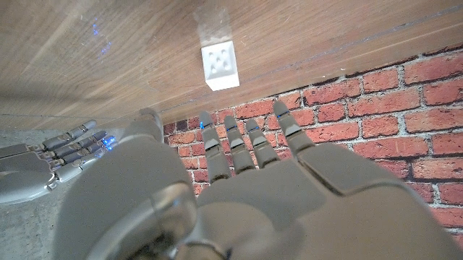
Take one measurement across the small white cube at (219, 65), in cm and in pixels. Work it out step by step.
Physical span ≈ 5.2 cm
Opposite edges: (204, 68), (236, 63)
Apparent span = √((236 − 204)² + (68 − 63)²) = 32 px
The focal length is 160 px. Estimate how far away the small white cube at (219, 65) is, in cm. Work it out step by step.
Distance = focal length × physical span ÷ apparent span = 160 × 5.2 ÷ 32 = 26.0 cm
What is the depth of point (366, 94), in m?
0.55
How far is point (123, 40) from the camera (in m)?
0.21
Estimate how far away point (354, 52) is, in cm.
38.3
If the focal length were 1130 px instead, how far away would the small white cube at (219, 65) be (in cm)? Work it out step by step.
Distance = focal length × physical span ÷ apparent span = 1130 × 5.2 ÷ 32 = 183.6 cm
